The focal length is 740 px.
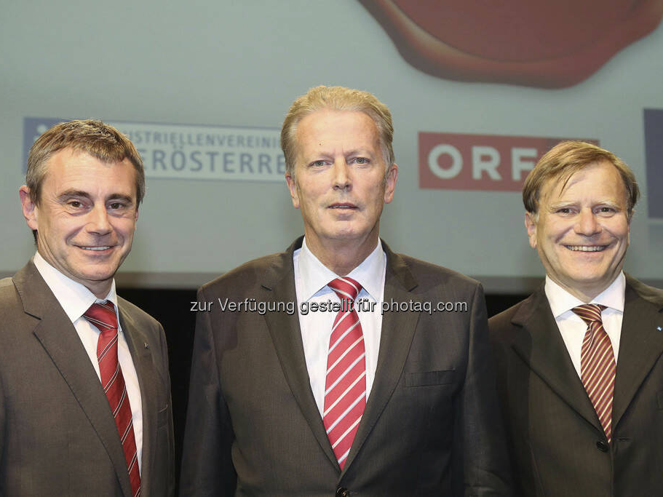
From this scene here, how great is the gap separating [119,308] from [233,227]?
1.28 metres

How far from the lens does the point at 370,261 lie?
2.41 m

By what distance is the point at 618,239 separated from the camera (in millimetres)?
2543

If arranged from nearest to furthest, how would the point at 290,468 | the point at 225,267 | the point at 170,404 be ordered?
the point at 290,468 → the point at 170,404 → the point at 225,267

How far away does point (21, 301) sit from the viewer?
2.09 meters

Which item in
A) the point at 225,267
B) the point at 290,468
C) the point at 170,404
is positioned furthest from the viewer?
the point at 225,267

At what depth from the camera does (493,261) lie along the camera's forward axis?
3915 millimetres

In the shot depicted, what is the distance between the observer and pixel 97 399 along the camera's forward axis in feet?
6.73

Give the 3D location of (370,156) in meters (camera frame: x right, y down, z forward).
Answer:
(0.12, -0.29, 2.31)

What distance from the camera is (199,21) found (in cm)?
369

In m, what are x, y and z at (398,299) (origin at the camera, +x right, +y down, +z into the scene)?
(0.21, 0.16, 2.33)

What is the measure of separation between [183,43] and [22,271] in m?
1.83

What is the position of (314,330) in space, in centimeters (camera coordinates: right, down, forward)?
(-5, 26, 230)

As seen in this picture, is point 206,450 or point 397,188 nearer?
point 206,450

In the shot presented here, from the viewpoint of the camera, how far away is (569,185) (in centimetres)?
257

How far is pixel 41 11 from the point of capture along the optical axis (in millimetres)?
3553

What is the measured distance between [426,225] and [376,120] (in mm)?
1592

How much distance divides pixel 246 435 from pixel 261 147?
188cm

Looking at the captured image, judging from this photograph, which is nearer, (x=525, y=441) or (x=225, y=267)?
(x=525, y=441)

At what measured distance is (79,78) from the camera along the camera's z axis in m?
3.58

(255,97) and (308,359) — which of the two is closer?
(308,359)

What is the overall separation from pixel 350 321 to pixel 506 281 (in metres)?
1.86

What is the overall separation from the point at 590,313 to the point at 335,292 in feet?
2.98
